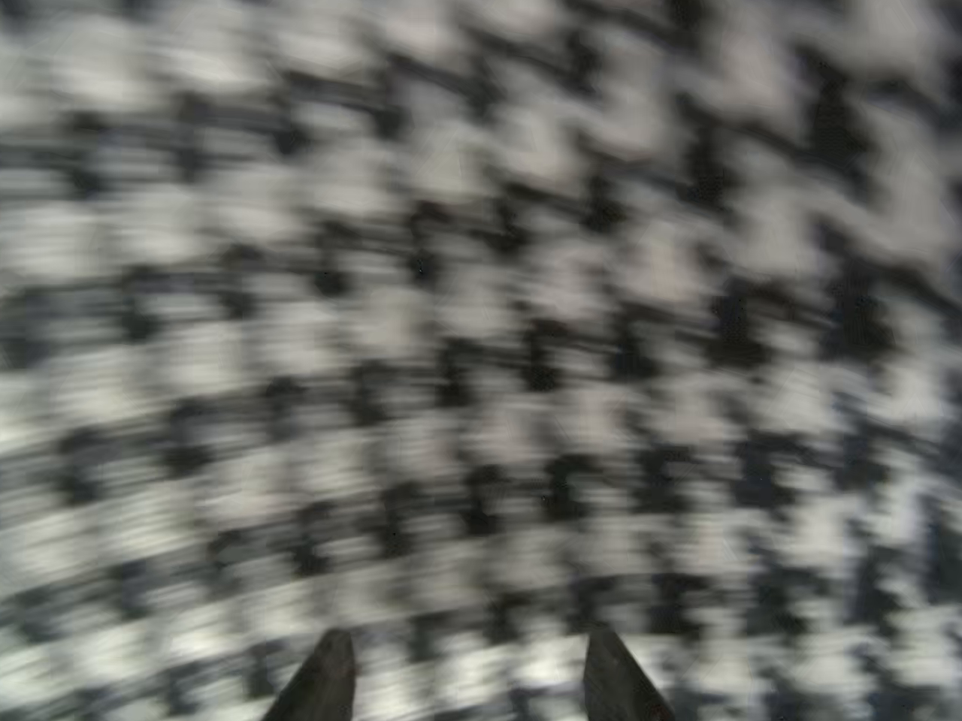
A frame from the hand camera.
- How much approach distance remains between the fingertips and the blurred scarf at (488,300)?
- 44 millimetres
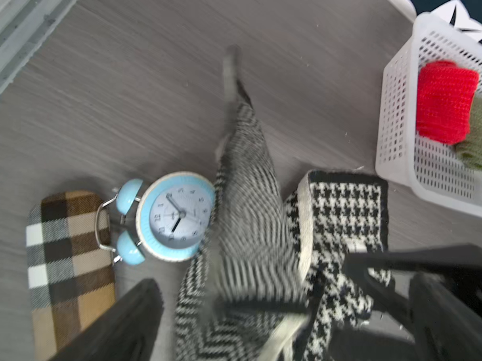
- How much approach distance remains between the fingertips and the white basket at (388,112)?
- 348 millimetres
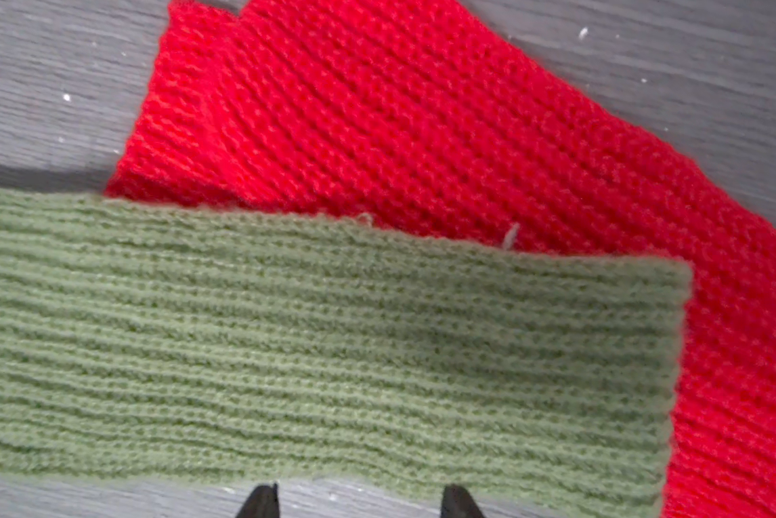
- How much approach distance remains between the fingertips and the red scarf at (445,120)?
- 85 millimetres
